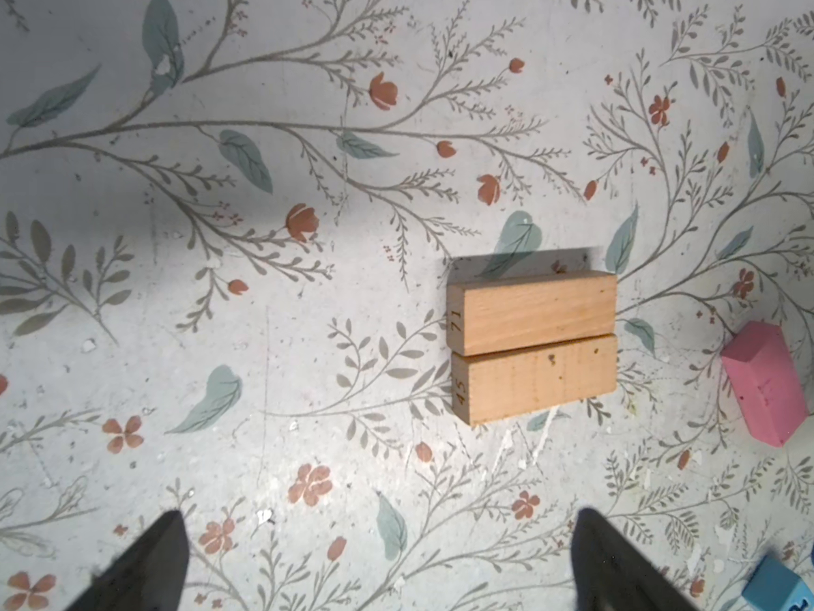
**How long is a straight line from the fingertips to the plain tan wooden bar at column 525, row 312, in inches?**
Roughly 4.5 in.

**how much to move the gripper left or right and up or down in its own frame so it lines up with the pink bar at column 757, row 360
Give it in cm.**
19.8 cm right / 5.6 cm down.

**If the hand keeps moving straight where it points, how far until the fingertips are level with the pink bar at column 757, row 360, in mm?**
Roughly 130 mm.

